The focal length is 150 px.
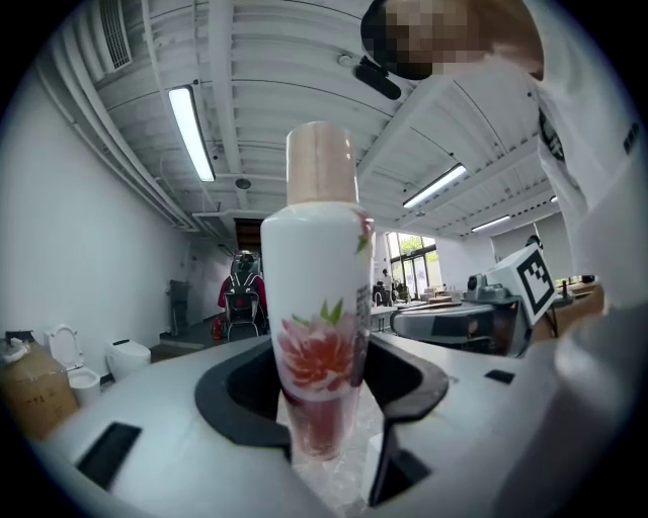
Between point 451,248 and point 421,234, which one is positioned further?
point 451,248

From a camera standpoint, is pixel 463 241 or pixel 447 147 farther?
pixel 463 241

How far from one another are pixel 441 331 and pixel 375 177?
2670 mm

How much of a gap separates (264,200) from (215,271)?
327.9cm

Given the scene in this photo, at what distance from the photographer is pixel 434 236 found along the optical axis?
4.256 metres

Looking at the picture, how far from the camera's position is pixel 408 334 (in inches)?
5.71

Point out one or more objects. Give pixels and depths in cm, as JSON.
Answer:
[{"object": "peach-coloured lid", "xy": [321, 163], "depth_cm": 6.4}]

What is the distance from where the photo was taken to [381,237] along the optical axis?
18.639ft

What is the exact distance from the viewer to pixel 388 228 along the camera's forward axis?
3662mm

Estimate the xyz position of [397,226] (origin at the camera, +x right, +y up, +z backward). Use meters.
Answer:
(1.989, 0.883, -3.735)

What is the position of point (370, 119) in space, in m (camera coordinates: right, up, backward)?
(0.537, 1.546, -1.303)

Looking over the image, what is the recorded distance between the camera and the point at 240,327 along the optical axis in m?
1.569

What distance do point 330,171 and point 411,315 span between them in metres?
0.160

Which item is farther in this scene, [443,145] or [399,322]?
[443,145]

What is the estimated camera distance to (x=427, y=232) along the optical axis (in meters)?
4.154

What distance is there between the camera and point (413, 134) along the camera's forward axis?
139.8cm

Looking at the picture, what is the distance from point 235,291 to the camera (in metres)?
1.605

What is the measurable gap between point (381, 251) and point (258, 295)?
5.015m
